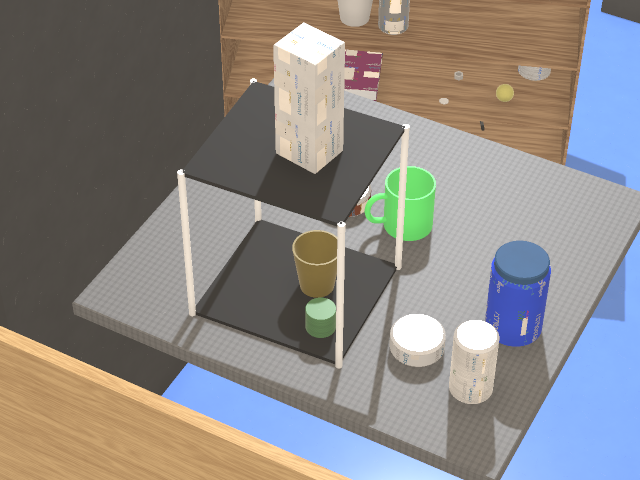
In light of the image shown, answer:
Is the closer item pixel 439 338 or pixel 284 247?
pixel 439 338

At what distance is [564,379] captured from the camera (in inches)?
128.01

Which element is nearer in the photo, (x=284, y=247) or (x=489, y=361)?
(x=489, y=361)

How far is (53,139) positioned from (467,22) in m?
1.189

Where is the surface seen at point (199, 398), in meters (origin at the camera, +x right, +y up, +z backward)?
(-0.254, -0.335, -3.211)

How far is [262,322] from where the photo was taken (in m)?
2.378

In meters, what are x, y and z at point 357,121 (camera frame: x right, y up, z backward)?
(0.056, 0.177, -2.271)

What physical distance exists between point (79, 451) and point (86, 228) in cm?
73.7

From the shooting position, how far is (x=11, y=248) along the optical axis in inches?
97.11

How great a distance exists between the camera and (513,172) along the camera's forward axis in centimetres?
264.0

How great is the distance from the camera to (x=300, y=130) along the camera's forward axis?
2150 millimetres

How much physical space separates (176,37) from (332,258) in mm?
572

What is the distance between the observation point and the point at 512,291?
2.264 meters

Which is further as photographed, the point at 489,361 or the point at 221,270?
the point at 221,270

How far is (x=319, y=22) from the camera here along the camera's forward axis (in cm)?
332.9

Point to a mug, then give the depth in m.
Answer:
(414, 203), 2.459 m

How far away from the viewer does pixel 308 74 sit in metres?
2.068

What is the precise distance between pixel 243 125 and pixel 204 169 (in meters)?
0.111

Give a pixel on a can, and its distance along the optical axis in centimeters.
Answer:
(417, 340), 231.5 centimeters
